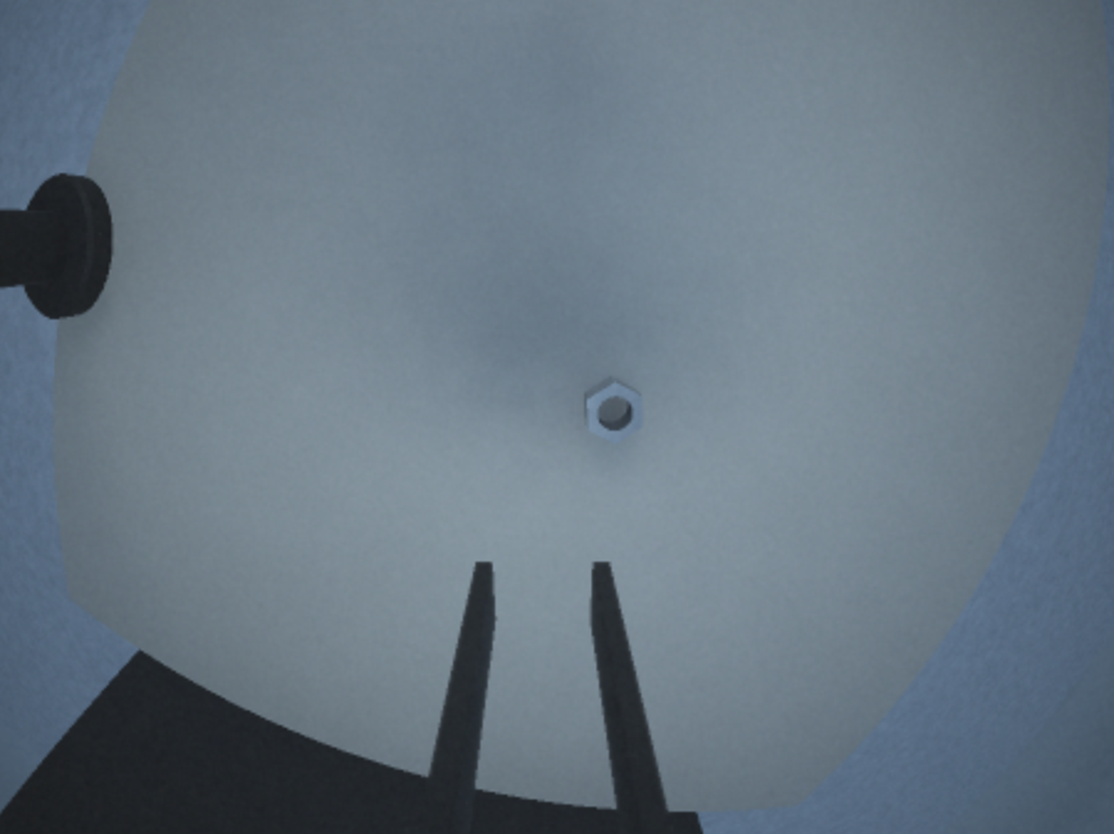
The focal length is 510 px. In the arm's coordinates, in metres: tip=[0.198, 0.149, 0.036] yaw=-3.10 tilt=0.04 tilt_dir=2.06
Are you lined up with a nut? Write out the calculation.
Nut: at (625, 419)
Going straight down, the gripper lands at: (538, 443)
Error right in the picture ~ 0.041 m
Error up in the picture ~ 0.013 m
Picture right, in the arm's axes = (cos(yaw), sin(yaw)) = (cos(-3.10), sin(-3.10)) = (-0.999, -0.042)
Picture up, in the arm's axes = (-sin(yaw), cos(yaw)) = (0.042, -0.999)
Move = error right * picture right + error up * picture up = 0.041 * (-0.999, -0.042) + 0.013 * (0.042, -0.999) = (-0.040, -0.015) m
Goal = tip + move = (0.198, 0.149) + (-0.040, -0.015) = (0.158, 0.134) m
Length of the move = sqrt((-0.040)**2 + (-0.015)**2) = 0.043 m
Lined up (within 0.02 m)? 0.043 >= 0.02, so no
